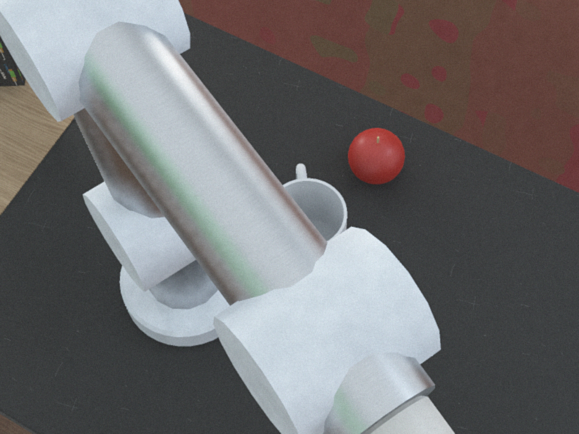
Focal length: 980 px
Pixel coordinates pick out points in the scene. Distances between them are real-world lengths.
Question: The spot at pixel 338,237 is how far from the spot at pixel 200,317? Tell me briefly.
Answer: It's about 0.378 m.

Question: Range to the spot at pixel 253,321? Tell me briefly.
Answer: 0.627 m or so.

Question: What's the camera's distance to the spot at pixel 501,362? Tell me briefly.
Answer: Depth: 1.027 m.

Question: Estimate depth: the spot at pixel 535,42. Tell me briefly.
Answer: I'd say 1.431 m.

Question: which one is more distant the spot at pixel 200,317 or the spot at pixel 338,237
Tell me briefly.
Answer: The spot at pixel 200,317, it's more distant.

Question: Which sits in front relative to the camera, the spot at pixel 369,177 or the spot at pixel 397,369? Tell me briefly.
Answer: That's the spot at pixel 397,369.

